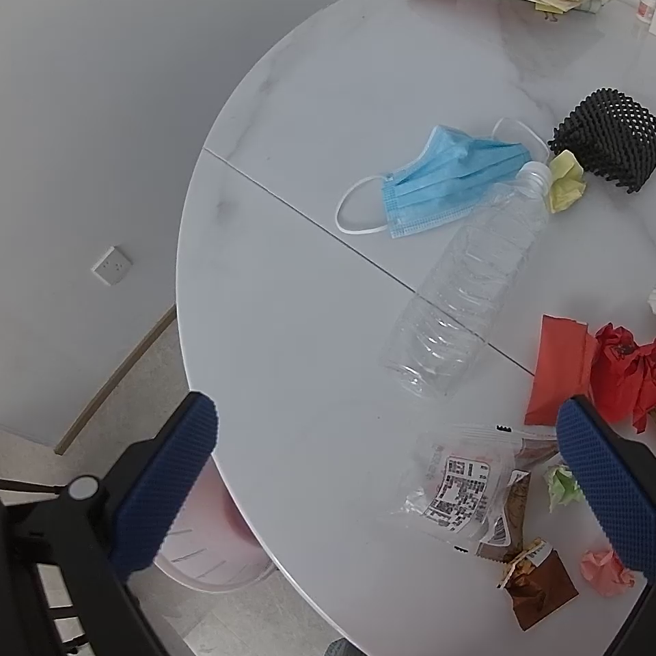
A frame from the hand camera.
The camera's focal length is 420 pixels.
Input: How wide is the blue face mask, so I know how far to open the claw in inches?
Output: About 2.8 inches.
Input: I'm trying to tell which is farther from the camera, the blue face mask or the pink stool.
Output: The pink stool is the more distant one.
